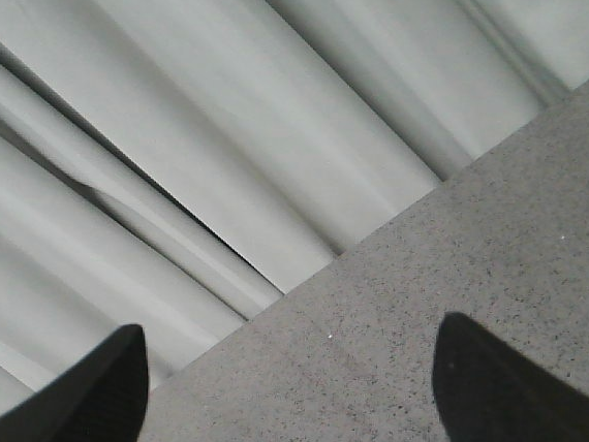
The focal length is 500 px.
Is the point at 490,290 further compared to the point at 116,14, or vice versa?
the point at 116,14

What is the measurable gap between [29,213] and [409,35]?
1.703 feet

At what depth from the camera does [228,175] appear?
0.64 metres

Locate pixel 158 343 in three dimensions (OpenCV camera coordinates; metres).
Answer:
(-0.214, 0.193, 0.799)

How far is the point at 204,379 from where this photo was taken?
71.4cm

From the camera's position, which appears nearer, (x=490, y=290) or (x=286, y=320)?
(x=490, y=290)

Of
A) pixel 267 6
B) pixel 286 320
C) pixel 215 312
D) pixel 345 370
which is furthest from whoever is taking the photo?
pixel 215 312

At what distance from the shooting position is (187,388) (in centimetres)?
72.8

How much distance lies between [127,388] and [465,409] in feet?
0.21

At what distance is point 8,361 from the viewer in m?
0.79

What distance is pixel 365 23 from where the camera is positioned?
21.48 inches

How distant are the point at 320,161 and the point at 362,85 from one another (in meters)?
0.11

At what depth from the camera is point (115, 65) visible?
1.911ft

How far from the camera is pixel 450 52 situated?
55.7 cm

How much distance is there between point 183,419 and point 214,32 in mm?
488

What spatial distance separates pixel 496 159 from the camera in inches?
22.74

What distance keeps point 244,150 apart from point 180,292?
0.758 ft

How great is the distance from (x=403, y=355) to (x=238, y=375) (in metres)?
0.27

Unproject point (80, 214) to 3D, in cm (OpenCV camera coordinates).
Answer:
(-28.4, -0.9, 67.2)

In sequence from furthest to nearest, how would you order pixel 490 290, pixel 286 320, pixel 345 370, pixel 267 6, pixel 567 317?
1. pixel 286 320
2. pixel 267 6
3. pixel 345 370
4. pixel 490 290
5. pixel 567 317

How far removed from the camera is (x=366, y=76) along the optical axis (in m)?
0.59

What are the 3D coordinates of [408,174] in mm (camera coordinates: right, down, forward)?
(141, -58, 624)
